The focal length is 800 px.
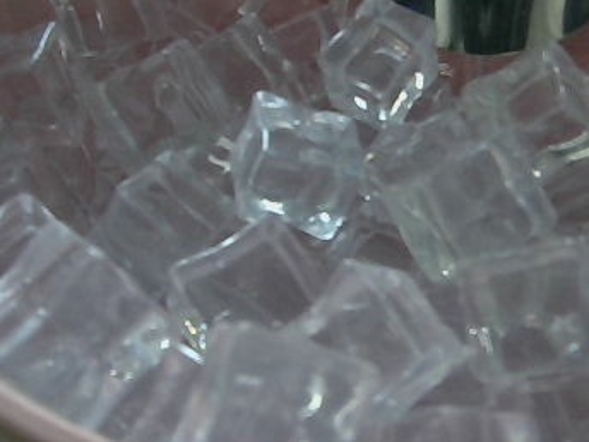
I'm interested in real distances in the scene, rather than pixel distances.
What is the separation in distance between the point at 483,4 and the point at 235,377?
125 mm

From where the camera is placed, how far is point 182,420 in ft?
0.410

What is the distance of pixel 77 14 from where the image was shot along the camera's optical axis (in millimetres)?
214

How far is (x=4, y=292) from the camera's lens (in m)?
0.136

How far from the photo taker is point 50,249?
0.142 meters

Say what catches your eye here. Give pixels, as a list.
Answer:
- clear cubes [317,262]

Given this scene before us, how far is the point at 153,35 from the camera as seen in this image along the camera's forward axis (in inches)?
8.77

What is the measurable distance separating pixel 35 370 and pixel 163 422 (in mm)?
22

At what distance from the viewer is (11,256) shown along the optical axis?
147 mm

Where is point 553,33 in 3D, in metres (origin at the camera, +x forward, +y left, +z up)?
(0.209, -0.069, 0.050)

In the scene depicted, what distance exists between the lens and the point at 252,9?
23.3 cm

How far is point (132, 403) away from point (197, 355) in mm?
14

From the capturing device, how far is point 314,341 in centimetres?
13.8

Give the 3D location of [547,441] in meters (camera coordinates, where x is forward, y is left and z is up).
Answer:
(0.132, -0.041, -0.036)

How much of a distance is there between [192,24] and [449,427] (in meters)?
0.147
